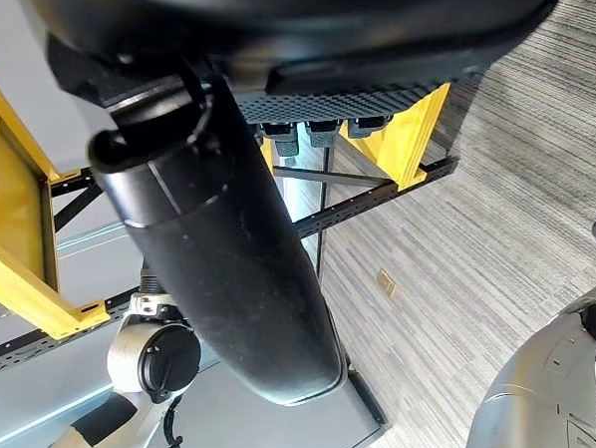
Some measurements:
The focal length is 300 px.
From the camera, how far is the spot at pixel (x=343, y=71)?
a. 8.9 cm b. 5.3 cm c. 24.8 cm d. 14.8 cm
b
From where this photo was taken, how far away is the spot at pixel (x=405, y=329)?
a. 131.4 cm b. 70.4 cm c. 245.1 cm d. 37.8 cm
a
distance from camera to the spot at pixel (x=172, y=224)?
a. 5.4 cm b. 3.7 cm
a
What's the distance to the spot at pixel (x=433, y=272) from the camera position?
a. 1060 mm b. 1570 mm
a
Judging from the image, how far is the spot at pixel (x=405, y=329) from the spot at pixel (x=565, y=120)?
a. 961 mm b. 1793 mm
a
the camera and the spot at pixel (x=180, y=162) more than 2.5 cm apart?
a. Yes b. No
a
